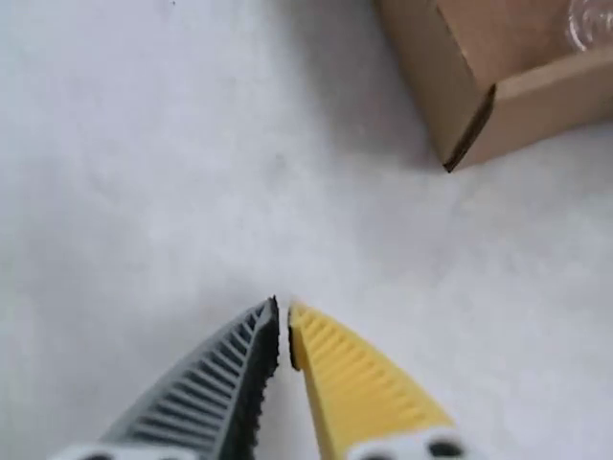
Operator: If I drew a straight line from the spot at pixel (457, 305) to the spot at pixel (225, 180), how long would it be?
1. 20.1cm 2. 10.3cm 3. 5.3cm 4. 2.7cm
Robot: 2
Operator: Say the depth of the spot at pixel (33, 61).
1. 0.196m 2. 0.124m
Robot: 1
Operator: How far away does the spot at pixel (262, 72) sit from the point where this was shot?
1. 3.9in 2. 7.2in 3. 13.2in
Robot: 2
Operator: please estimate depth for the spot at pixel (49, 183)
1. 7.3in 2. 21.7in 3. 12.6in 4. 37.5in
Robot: 1
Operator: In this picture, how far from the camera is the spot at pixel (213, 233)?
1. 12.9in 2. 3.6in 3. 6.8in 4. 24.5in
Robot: 3
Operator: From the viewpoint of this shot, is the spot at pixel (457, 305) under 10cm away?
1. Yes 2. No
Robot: 2
